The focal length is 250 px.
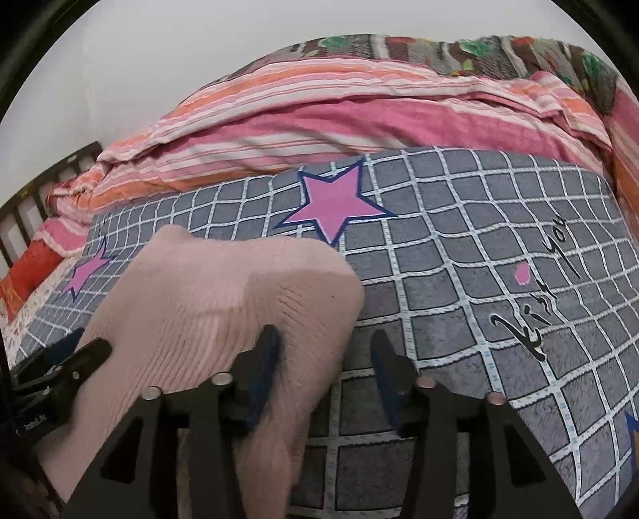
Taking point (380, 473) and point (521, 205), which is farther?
point (521, 205)

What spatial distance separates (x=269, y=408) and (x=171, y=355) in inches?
2.58

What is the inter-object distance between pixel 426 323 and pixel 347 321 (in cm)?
5.4

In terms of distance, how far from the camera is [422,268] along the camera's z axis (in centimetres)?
18.6

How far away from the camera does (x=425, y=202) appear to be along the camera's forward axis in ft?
0.771

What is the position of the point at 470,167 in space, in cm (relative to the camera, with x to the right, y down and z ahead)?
(16.6, -11.9, 22.7)

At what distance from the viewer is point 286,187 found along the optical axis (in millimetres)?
300

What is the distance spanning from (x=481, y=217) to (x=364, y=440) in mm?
220

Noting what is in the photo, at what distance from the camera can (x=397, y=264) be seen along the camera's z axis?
0.198 m

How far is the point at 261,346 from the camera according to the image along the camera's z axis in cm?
9.9

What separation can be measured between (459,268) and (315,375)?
0.457 feet

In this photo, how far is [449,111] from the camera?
0.235 meters

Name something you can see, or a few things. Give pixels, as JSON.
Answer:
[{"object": "dark headboard", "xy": [36, 208]}]

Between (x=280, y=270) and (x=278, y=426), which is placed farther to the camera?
(x=280, y=270)

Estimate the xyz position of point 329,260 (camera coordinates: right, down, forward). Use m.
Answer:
(0.003, -0.008, 0.154)

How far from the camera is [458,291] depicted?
0.158 meters

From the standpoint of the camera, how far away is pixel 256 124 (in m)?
0.295

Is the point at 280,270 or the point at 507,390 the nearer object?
the point at 507,390
